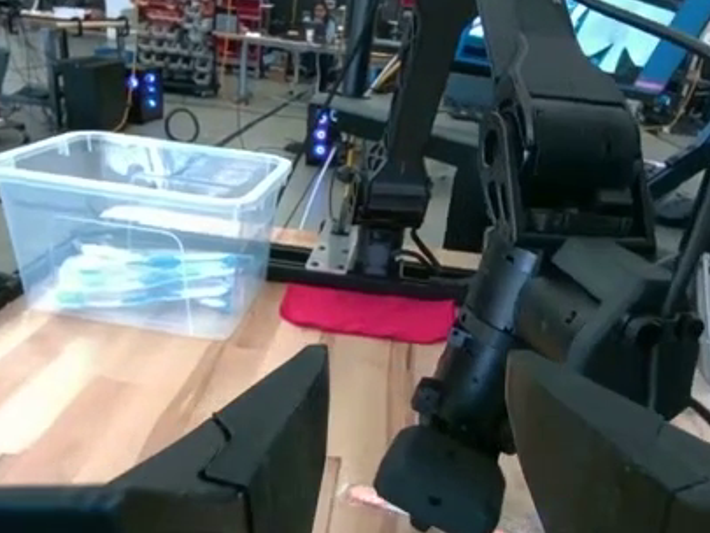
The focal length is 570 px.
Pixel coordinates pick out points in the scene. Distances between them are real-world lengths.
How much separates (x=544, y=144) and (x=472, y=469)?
165 millimetres

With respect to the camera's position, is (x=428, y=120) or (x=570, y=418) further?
(x=428, y=120)

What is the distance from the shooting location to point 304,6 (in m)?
4.905

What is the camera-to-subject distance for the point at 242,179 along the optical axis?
0.636m

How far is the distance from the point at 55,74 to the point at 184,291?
157.95 inches

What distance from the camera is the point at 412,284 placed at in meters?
0.666

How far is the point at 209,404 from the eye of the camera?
0.466 meters

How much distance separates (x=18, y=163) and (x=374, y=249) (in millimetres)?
372

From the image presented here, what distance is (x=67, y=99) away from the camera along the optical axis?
12.802 feet

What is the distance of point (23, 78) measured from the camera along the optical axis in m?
4.252

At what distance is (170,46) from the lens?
4.983 meters

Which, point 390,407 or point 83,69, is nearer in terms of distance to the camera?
point 390,407

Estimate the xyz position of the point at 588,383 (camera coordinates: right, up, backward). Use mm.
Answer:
(37, -18, -88)

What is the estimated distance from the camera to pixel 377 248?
0.667m

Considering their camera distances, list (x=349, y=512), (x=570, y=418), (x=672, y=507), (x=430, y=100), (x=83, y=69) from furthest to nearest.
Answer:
(x=83, y=69) → (x=430, y=100) → (x=349, y=512) → (x=570, y=418) → (x=672, y=507)

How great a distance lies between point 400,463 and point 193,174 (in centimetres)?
46.6

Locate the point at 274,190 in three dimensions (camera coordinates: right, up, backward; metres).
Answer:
(-0.082, 0.078, -0.583)

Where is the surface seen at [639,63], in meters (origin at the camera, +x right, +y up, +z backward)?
(0.579, 0.413, -1.140)

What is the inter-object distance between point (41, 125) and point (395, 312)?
4.201 m

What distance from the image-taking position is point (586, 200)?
273 millimetres

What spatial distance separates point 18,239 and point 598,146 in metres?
0.504

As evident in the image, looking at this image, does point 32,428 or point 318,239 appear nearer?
point 32,428

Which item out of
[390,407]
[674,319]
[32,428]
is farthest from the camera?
[390,407]
